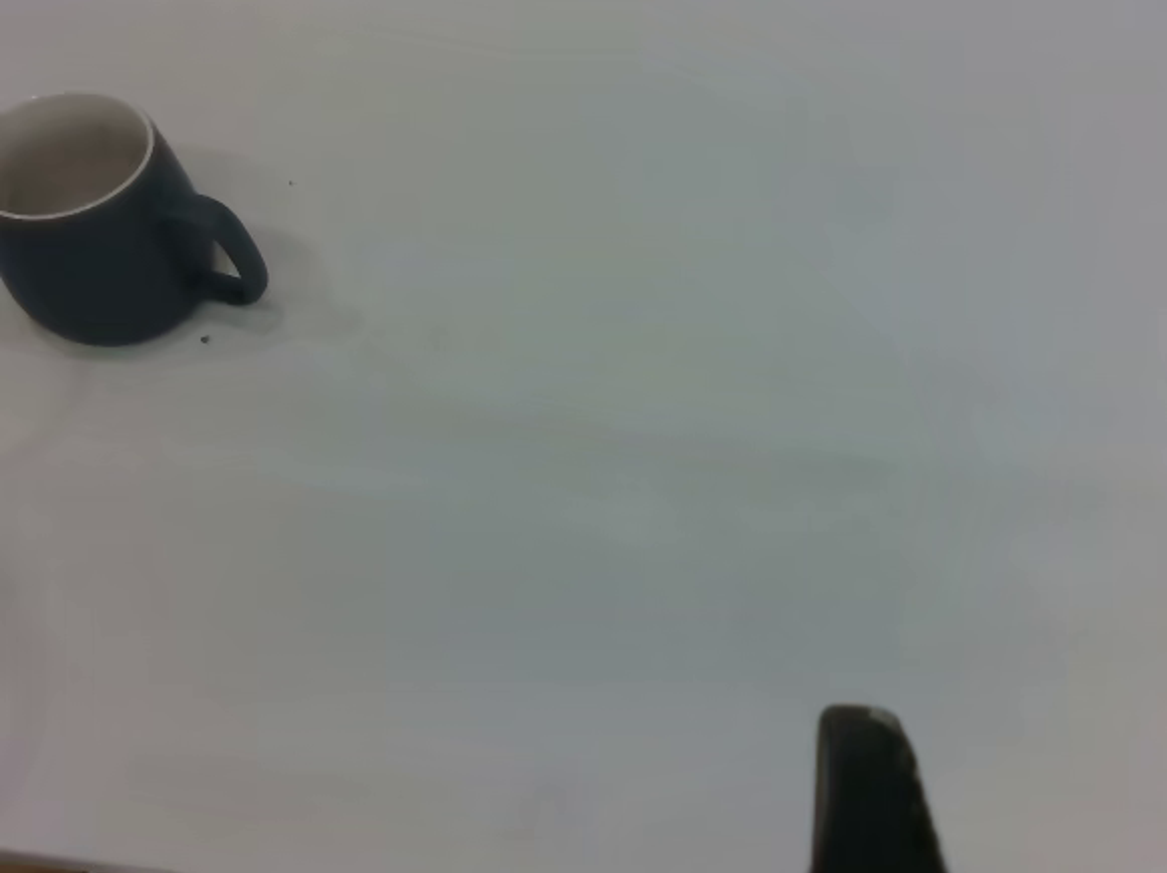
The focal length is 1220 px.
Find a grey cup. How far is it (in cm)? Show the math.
Position in the image: (91, 245)
Endpoints: (68, 92), (156, 336)
Size in pixels = √((156 - 68)² + (336 - 92)²) = 259 px
Physical size ≈ 10.8 cm
Distance = focal length · physical size / size in pixels = 1220 · 10.8 / 259 = 50.9 cm
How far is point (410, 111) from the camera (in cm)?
63.4
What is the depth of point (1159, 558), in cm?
50.7
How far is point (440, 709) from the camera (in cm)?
47.1
